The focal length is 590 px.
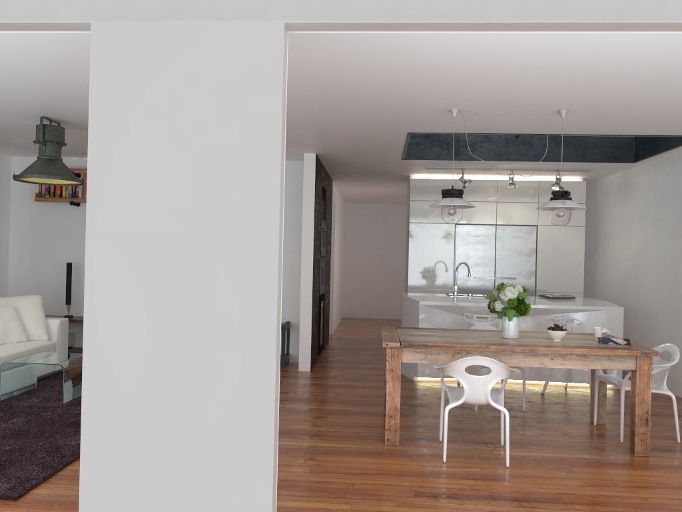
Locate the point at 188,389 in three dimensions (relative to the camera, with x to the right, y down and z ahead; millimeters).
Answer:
(-613, 535, 2368)

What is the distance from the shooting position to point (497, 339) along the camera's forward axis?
446 cm

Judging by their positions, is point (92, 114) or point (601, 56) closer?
point (92, 114)

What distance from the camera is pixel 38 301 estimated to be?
618cm

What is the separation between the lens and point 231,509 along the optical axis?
7.73ft

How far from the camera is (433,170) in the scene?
25.8 feet

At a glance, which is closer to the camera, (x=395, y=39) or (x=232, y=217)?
(x=232, y=217)

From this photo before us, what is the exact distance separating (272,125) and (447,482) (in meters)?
2.39

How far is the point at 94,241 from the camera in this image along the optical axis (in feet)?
7.85

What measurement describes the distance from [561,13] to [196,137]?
60.9 inches

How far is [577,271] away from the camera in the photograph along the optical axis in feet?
26.6

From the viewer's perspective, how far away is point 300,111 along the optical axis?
480cm

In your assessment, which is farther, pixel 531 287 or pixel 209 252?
pixel 531 287

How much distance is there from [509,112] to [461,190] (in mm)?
750

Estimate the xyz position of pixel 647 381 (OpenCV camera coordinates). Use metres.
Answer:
(2.12, 0.87, 4.09)

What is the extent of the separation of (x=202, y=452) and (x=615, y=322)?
514cm

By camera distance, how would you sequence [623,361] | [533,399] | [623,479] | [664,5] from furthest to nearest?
1. [533,399]
2. [623,361]
3. [623,479]
4. [664,5]

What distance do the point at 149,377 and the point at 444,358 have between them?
237 centimetres

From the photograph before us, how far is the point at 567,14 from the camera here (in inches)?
93.5

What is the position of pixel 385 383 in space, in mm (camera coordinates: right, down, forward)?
(374, 1078, 4992)

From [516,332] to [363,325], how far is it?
7015 millimetres

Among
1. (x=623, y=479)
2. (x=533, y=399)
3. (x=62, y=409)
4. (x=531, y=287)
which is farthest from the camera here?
(x=531, y=287)

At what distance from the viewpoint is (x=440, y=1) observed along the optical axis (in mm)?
2406
